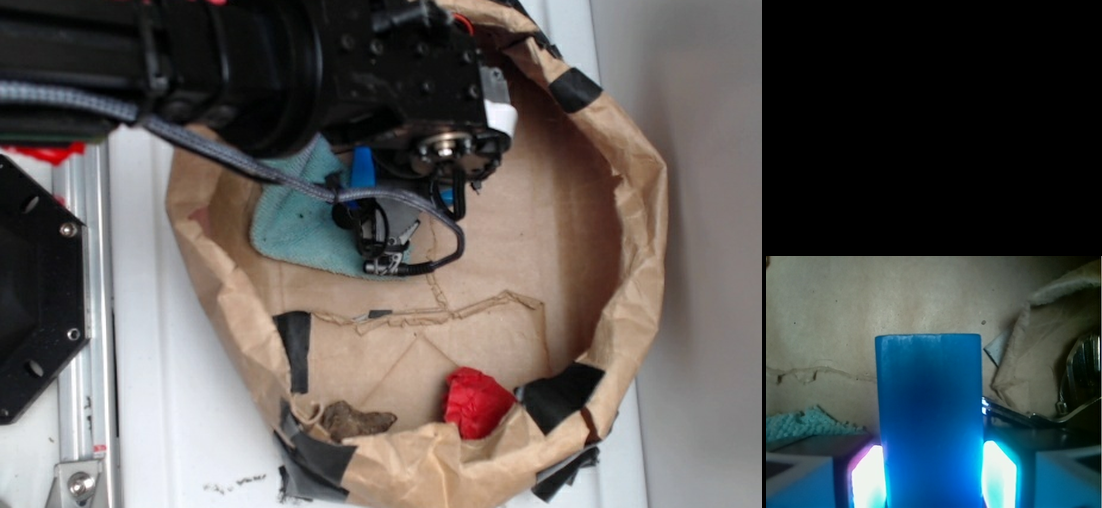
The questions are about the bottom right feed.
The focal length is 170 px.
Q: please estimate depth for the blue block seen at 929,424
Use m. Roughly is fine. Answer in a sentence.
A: The z-distance from the camera to the blue block seen at 929,424 is 0.05 m.
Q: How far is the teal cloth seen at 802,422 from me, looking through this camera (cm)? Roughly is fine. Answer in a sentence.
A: From the lens, the teal cloth seen at 802,422 is about 6 cm away.
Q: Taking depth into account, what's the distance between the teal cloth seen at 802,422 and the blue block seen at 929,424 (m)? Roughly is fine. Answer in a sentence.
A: Going straight from the teal cloth seen at 802,422 to the blue block seen at 929,424 covers 0.05 m.
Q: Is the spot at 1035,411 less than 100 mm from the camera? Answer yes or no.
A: Yes
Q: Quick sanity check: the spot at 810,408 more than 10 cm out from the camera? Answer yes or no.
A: No
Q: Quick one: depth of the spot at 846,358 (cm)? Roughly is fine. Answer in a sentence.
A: The spot at 846,358 sits 6 cm from the camera.
